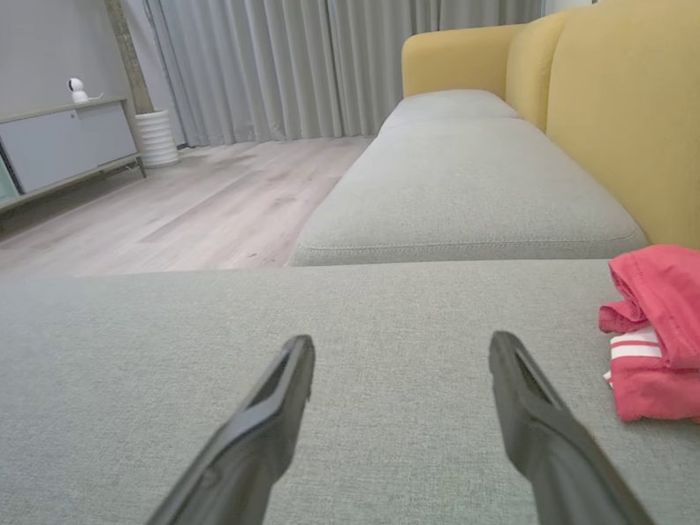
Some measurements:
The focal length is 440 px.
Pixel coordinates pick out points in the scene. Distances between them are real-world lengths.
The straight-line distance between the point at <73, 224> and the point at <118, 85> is 1.6 metres.
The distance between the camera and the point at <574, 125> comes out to 1.1 metres.
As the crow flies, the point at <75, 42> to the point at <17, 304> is 3.2 metres.
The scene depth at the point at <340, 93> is 3.7 metres.
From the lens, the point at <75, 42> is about 3.0 metres away.
